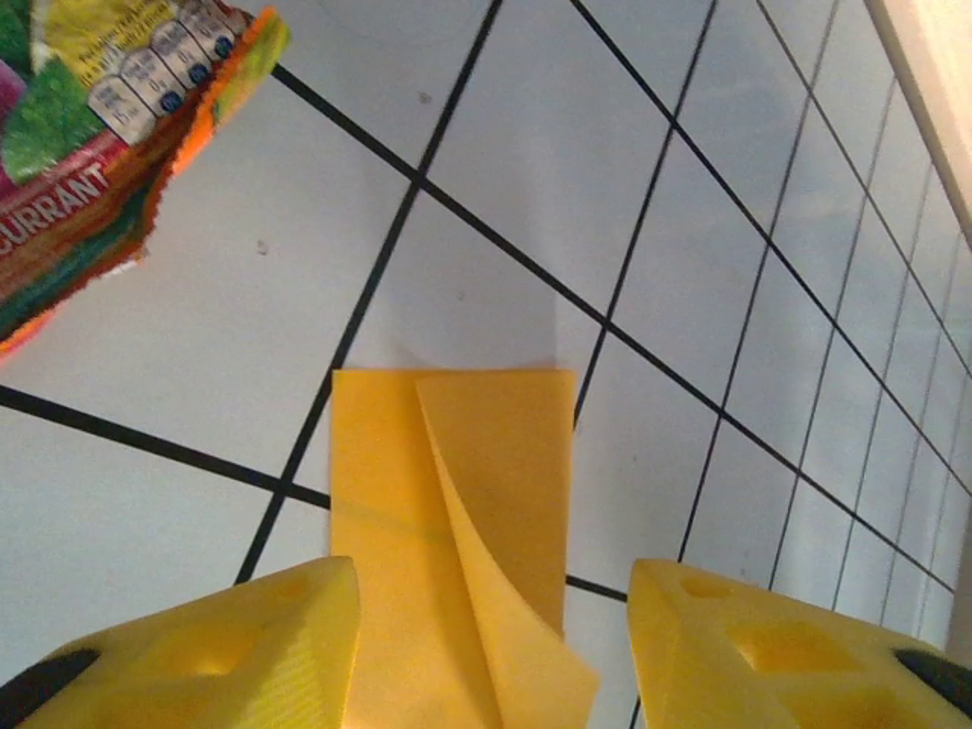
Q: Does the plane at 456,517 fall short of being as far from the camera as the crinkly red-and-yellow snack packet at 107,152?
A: no
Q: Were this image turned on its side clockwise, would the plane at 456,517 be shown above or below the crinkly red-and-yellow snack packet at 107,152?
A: below
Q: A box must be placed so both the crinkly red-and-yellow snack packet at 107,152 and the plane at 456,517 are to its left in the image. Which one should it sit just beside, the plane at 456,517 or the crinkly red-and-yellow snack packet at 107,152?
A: the plane
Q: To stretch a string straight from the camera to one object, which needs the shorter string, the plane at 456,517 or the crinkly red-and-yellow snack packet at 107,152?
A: the crinkly red-and-yellow snack packet
